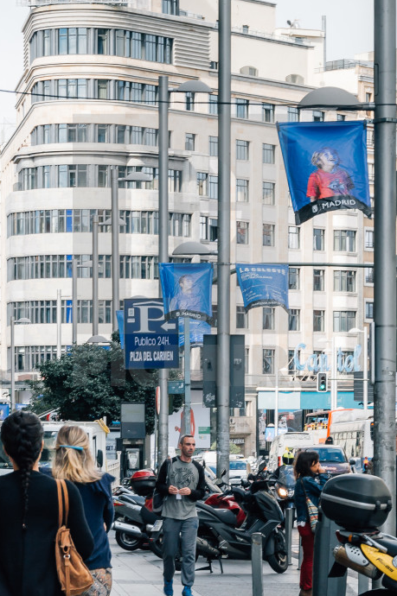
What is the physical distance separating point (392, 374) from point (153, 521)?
14270 mm

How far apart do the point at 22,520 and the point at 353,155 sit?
11.3 metres

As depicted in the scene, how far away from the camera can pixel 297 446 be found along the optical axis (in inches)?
2999

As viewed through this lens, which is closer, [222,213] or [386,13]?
[386,13]

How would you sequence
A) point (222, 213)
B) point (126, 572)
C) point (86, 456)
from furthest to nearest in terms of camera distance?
point (222, 213) → point (126, 572) → point (86, 456)

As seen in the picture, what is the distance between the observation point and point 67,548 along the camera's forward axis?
9619 mm

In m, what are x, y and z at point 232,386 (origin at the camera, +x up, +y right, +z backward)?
(-1.61, 0.61, -37.40)

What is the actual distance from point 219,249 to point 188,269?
12.2 ft

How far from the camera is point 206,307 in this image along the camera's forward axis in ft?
130

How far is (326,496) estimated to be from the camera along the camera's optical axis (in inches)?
636

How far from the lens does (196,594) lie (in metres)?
24.0

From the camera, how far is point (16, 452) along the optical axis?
970 centimetres

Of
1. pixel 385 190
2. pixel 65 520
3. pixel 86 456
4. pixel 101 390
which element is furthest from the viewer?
pixel 101 390

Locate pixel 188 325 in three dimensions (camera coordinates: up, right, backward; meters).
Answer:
(-0.55, -0.19, -41.41)

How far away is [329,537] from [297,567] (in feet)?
35.8

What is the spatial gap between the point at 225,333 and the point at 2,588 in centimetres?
2712

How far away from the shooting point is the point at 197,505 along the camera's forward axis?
28516 millimetres

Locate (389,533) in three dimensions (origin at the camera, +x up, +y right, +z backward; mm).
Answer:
(-2312, 1877, -20249)

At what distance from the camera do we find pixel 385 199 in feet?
64.2

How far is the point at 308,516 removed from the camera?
2476cm

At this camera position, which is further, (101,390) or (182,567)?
(101,390)

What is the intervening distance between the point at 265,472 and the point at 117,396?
31.8 meters
